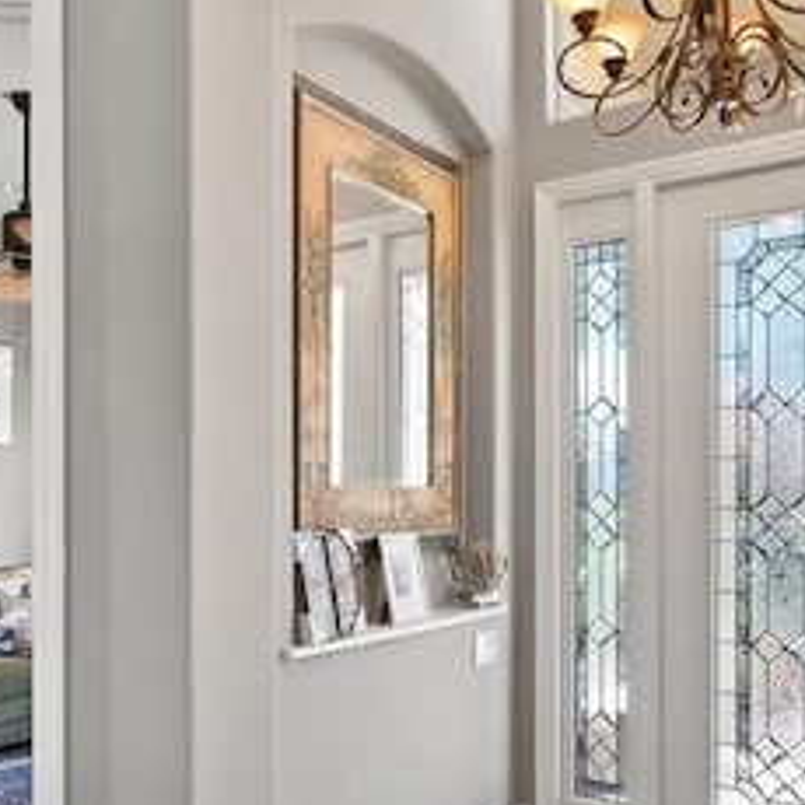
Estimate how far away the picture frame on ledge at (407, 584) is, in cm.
310.4
